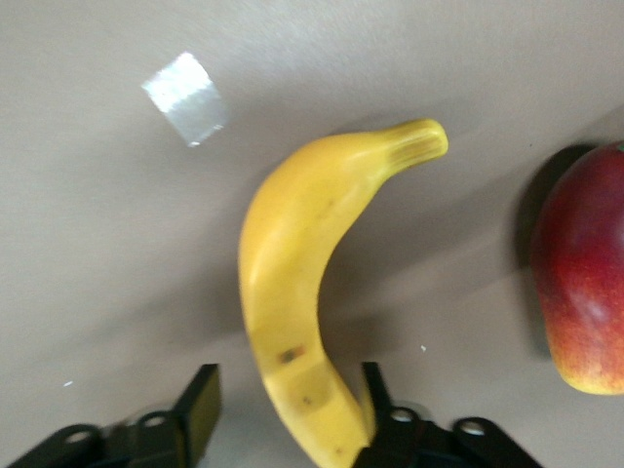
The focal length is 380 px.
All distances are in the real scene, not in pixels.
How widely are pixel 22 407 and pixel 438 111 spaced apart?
0.266 metres

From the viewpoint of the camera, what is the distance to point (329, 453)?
7.34 inches

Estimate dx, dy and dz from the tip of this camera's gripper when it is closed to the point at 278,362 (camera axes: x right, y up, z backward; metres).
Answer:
(-0.005, 0.009, 0.002)

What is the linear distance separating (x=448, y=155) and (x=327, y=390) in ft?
0.400

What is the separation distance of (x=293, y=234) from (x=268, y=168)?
39 mm

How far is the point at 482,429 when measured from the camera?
0.337 ft

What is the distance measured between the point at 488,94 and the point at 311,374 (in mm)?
147

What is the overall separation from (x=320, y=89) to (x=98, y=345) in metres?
0.170

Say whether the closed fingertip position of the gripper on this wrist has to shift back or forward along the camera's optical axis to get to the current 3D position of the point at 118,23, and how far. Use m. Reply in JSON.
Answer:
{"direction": "back", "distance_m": 0.020}

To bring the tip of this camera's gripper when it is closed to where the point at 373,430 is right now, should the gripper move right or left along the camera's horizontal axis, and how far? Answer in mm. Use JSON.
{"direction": "right", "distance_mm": 29}

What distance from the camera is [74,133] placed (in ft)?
0.516

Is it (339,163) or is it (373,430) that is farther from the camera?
(339,163)

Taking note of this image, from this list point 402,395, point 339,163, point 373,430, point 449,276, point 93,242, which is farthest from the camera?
point 402,395

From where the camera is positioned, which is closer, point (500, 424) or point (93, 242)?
point (93, 242)

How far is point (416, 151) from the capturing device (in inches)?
6.02

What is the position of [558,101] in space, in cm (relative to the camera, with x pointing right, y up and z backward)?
(10.9, 6.1, -16.8)

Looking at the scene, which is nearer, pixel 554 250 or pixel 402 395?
pixel 554 250

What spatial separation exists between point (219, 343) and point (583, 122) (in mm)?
208

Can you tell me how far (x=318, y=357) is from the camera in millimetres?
169

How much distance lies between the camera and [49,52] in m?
0.146

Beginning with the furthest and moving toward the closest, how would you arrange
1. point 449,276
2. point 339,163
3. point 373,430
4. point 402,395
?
point 402,395
point 449,276
point 339,163
point 373,430

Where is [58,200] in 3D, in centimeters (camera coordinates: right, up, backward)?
(-11.4, 1.7, -16.7)

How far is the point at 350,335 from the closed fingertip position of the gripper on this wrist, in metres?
0.052

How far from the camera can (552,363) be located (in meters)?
0.224

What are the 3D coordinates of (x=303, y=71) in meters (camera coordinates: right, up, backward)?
(-0.005, 0.069, -0.155)

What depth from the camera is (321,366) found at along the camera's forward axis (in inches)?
6.74

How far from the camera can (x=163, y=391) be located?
0.692 ft
